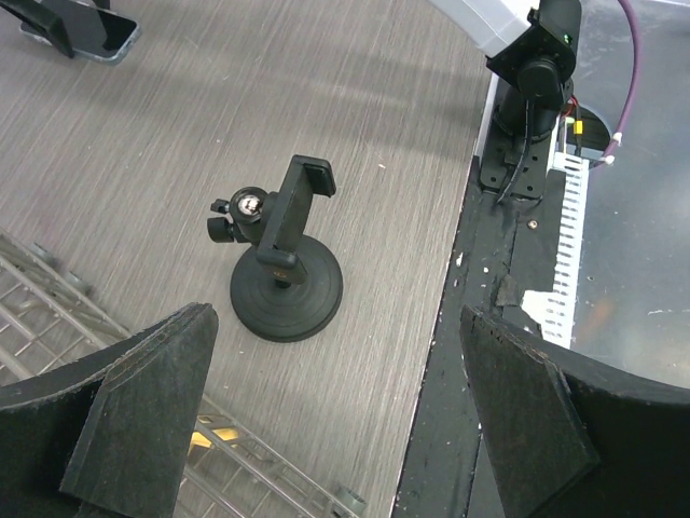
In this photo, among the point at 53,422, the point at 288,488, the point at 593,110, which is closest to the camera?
the point at 53,422

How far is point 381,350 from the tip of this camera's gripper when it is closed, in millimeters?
268

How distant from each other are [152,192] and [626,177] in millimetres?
532

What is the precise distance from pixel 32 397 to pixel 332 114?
0.48 meters

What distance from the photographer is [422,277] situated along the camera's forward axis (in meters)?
0.43

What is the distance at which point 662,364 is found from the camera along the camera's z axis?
1.305 feet

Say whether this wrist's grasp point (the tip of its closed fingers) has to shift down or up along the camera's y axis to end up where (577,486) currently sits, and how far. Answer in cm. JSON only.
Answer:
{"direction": "down", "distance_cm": 2.3}

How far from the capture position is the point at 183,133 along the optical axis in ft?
1.64

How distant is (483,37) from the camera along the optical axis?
373mm

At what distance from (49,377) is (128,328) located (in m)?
0.37

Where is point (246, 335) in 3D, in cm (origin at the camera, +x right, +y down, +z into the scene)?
(-9.7, 7.2, 41.3)

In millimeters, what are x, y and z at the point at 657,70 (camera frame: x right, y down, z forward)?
(388, -237, 522)

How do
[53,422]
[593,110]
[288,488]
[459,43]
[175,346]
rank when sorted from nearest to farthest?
1. [53,422]
2. [175,346]
3. [288,488]
4. [593,110]
5. [459,43]

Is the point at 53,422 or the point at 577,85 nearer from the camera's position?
the point at 53,422

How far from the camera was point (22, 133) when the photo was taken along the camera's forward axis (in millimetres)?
502

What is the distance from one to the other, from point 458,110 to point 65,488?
0.52m

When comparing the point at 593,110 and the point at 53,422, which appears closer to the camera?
the point at 53,422

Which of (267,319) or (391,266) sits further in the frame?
(391,266)

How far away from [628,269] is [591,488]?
0.44 metres

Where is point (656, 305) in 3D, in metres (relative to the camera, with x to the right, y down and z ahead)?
(0.309, 0.044, 0.417)

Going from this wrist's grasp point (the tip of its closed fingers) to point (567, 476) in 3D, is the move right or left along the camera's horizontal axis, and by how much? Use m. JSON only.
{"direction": "right", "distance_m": 0.046}

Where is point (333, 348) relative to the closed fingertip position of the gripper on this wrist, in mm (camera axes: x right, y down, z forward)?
(-9, 65, 258)

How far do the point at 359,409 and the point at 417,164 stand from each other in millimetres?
271

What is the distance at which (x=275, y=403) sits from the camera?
390 millimetres

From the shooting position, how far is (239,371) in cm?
40.1

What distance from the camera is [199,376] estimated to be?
134 millimetres

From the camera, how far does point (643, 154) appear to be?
48.0 cm
